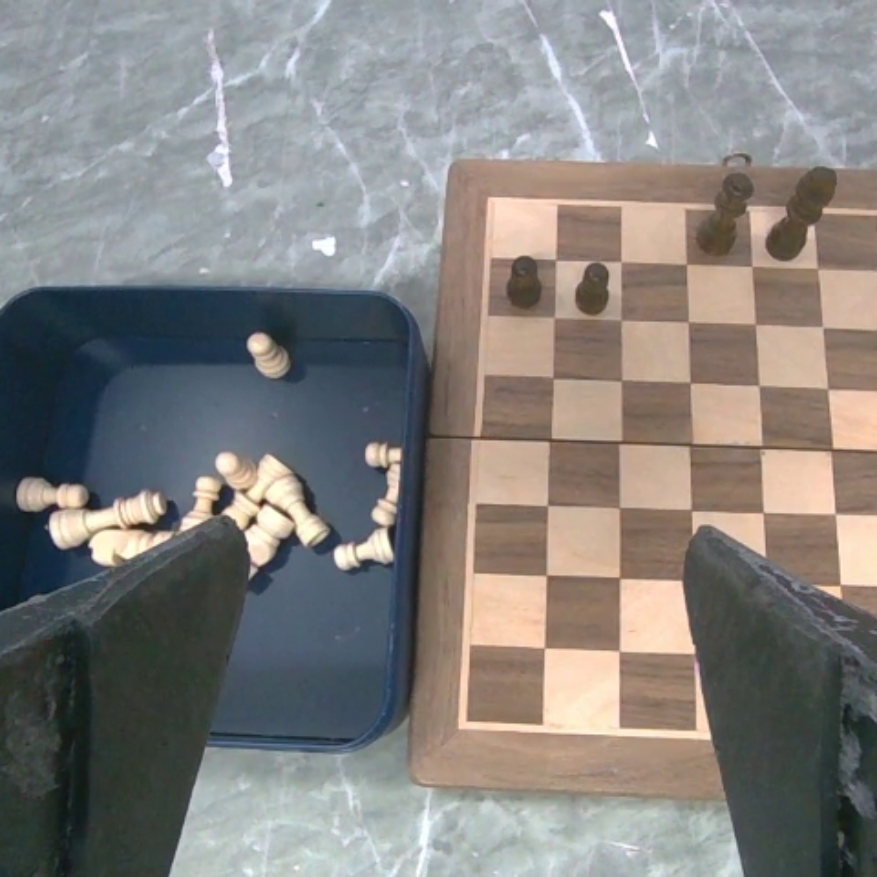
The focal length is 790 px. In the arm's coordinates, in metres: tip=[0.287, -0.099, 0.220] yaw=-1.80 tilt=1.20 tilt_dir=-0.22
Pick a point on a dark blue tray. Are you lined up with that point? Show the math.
Dark blue tray: pixel (123, 391)
Going straight down, the gripper lands at: (486, 625)
Gap right in the image ≈ -0.180 m
Gap up in the image ≈ 0.111 m
Image right, in the arm's axes = (cos(yaw), sin(yaw)) = (cos(-1.80), sin(-1.80)) = (-0.227, -0.974)
Image up, in the arm's axes = (-sin(yaw), cos(yaw)) = (0.974, -0.227)
Move = gap right * image right + gap up * image up = -0.180 * (-0.227, -0.974) + 0.111 * (0.974, -0.227) = (0.149, 0.150) m
New position = tip + move = (0.287, -0.099) + (0.149, 0.150) = (0.436, 0.051) m
Distance to move = sqrt(0.149^2 + 0.150^2) = 0.211 m
Lined up (within 0.02 m)? 0.211 >= 0.02, so no
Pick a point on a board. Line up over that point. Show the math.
Board: pixel (768, 412)
Going straight down, the gripper lands at: (486, 625)
Gap right in the image ≈ 0.123 m
Gap up in the image ≈ 0.092 m
Image right, in the arm's axes = (cos(yaw), sin(yaw)) = (cos(-1.80), sin(-1.80)) = (-0.227, -0.974)
Image up, in the arm's axes = (-sin(yaw), cos(yaw)) = (0.974, -0.227)
Move = gap right * image right + gap up * image up = 0.123 * (-0.227, -0.974) + 0.092 * (0.974, -0.227) = (0.062, -0.141) m
New position = tip + move = (0.287, -0.099) + (0.062, -0.141) = (0.349, -0.240) m
Distance to move = sqrt(0.062^2 + (-0.141)^2) = 0.154 m
Lined up before moving (within 0.02 m)? 0.154 >= 0.02, so no
